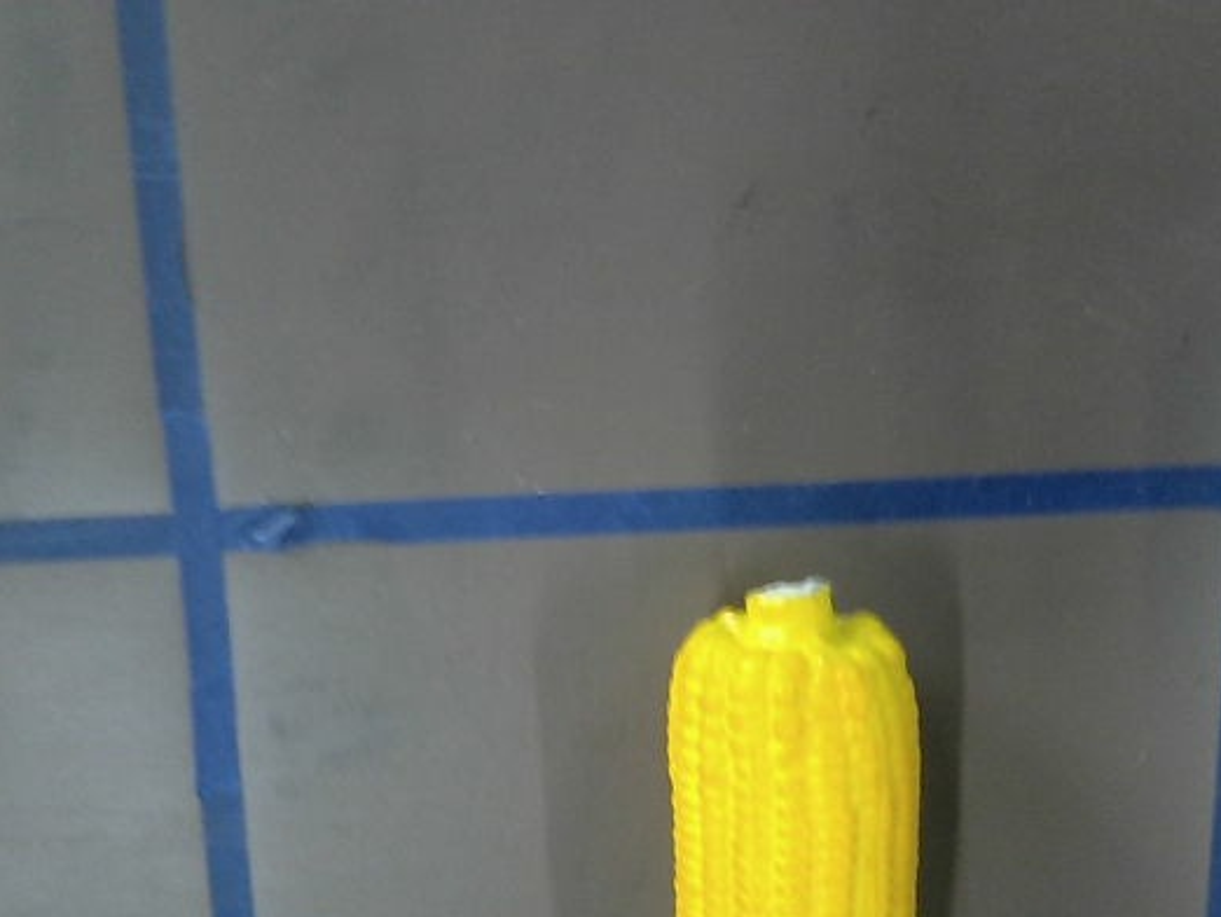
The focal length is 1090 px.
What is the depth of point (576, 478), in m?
0.240
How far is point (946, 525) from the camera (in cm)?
24.3
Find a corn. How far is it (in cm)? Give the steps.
Location: (794, 761)
Opposite edges: (677, 851), (915, 851)
Apparent size = 915 - 677 = 238 px
Physical size ≈ 4.8 cm
Distance = focal length · physical size / apparent size = 1090 · 4.8 / 238 = 22.0 cm
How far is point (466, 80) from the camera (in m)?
0.225
